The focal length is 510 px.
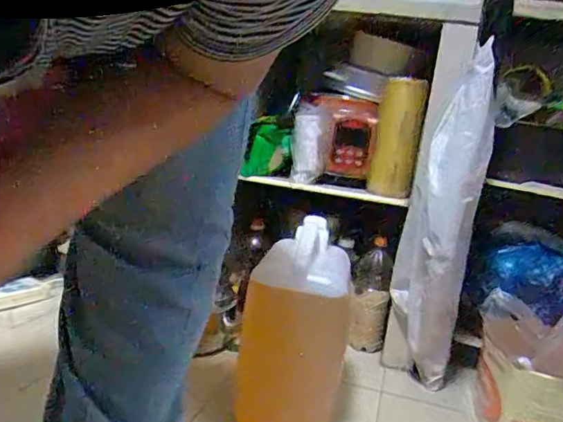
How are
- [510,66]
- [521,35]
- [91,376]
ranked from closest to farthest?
[91,376]
[510,66]
[521,35]

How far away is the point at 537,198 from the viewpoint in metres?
1.093

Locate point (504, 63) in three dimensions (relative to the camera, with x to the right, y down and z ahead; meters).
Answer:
(0.554, -0.367, 1.255)

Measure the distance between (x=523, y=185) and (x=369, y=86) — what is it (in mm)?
403

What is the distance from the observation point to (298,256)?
861mm

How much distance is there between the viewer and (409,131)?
3.655ft

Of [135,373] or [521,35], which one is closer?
[135,373]

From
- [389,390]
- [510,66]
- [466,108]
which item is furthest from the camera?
[510,66]

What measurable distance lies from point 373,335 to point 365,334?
21 mm

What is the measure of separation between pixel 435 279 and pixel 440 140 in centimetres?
27.0

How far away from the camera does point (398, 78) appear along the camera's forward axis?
114.3cm

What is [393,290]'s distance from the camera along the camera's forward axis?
1124 millimetres

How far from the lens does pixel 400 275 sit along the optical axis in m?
1.097

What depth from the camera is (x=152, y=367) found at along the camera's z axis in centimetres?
45.3

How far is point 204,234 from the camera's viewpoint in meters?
0.426

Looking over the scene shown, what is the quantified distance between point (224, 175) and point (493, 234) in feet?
3.045

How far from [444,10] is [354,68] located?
8.89 inches

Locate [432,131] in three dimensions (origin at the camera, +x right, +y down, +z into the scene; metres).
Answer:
(0.308, -0.162, 1.035)

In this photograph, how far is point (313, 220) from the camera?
0.931m

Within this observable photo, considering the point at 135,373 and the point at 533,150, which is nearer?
the point at 135,373

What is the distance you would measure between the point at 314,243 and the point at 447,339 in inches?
15.51

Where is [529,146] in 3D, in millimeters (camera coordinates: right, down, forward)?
(574, -150, 1169)

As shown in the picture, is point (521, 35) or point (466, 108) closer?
point (466, 108)
